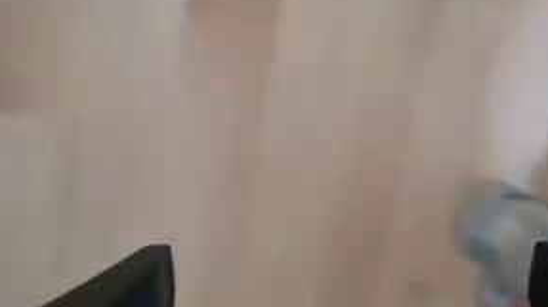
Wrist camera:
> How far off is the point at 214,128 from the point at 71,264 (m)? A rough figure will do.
0.09
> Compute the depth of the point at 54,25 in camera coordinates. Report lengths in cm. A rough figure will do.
26
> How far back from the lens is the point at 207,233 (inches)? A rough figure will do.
13
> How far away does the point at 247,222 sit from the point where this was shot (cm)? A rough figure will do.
33
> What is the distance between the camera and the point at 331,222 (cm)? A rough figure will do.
36
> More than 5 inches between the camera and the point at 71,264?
yes
